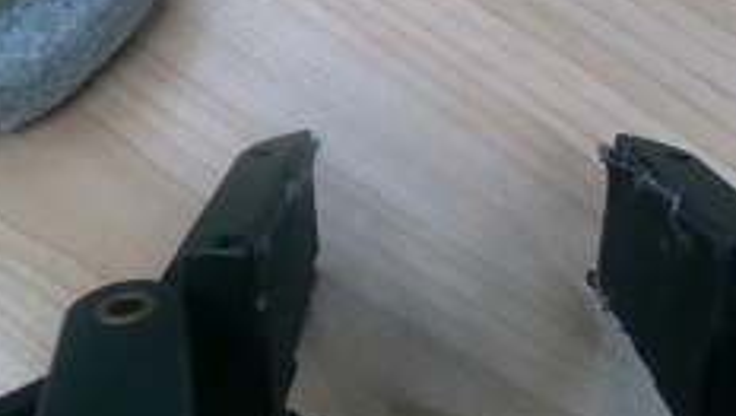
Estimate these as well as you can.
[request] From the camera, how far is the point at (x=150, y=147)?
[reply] 0.121 m or so.
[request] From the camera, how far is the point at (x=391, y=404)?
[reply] 0.106 m or so.
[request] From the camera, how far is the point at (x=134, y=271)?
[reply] 0.112 m or so.
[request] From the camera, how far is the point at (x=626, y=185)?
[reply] 0.086 m or so.
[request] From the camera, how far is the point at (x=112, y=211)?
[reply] 0.116 m or so.
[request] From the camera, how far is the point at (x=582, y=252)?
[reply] 0.117 m or so.
